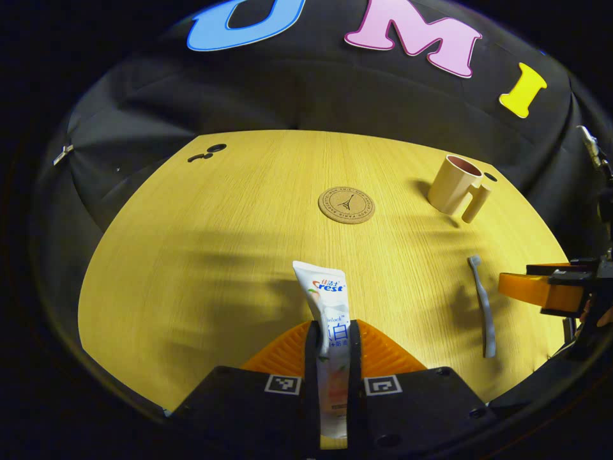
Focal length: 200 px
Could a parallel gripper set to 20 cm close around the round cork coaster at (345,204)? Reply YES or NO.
YES

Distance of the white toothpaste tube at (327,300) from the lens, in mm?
about 130 mm

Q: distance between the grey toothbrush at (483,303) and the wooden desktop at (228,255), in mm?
about 361 mm

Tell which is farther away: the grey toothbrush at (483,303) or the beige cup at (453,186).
the beige cup

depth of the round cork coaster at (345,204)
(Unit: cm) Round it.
about 32 cm

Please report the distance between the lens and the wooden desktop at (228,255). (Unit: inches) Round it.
about 9 in

